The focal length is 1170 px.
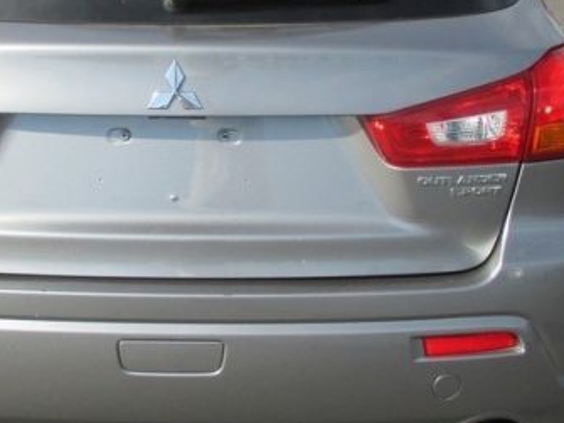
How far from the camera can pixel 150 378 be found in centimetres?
250

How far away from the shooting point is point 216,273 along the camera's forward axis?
2.51m

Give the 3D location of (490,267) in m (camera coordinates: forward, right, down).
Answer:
(2.60, 0.45, 0.12)

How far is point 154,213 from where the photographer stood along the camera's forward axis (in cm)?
249

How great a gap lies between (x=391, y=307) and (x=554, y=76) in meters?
0.64

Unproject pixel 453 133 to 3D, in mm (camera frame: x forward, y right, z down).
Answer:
(2548, 368, -168)

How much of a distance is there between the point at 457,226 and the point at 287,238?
0.38m

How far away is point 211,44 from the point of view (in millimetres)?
2482

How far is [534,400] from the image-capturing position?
2698mm

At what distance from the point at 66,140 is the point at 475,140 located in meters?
0.88

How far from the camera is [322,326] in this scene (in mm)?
2516

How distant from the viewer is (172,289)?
2.49m

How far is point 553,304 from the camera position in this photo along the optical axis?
264 centimetres

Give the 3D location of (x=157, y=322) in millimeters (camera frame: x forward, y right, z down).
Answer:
(2484, -265, 236)

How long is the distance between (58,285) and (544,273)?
1.06 meters

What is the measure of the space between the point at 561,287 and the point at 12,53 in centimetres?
130

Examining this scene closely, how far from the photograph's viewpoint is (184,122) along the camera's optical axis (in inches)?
97.0

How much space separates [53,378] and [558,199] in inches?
46.6
